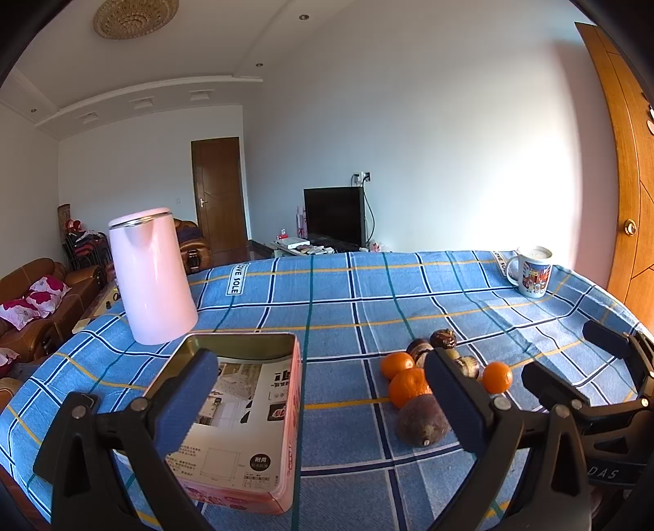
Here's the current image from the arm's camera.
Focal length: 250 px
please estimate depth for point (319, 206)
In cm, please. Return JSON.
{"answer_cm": 208.9}
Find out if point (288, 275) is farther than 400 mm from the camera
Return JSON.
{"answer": true}
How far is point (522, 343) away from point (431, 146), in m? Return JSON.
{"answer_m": 1.367}
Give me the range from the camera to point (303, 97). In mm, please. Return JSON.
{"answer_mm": 2129}
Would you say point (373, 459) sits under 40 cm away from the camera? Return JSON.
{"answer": true}
